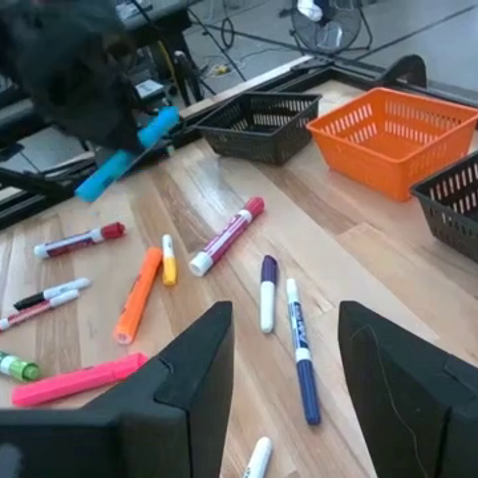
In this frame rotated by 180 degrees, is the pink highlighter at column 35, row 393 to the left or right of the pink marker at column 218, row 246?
right

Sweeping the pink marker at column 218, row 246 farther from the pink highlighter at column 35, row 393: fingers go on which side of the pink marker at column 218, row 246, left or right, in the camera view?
left

